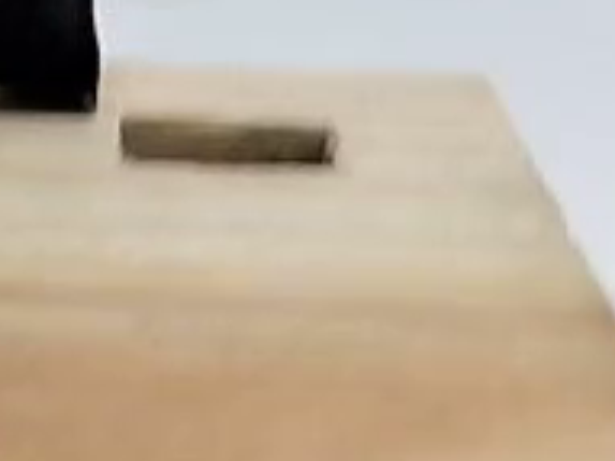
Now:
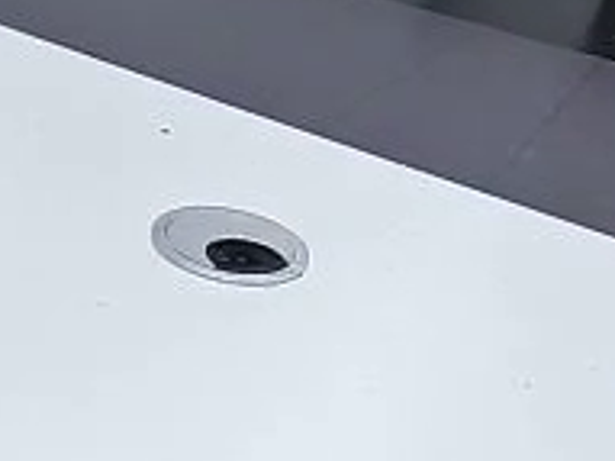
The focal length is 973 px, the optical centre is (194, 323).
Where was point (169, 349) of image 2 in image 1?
out of view
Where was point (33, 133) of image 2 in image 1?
out of view
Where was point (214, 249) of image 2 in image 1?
out of view
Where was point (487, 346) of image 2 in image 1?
out of view
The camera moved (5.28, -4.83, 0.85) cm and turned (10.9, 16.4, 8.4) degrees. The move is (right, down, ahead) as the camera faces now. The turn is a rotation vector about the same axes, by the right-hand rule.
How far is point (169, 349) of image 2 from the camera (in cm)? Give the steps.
Match in image 1: out of view, so can't triangulate
Estimated depth ≈ 28.1 cm
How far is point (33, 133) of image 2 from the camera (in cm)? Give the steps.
Match in image 1: out of view, so can't triangulate
Estimated depth ≈ 39.5 cm
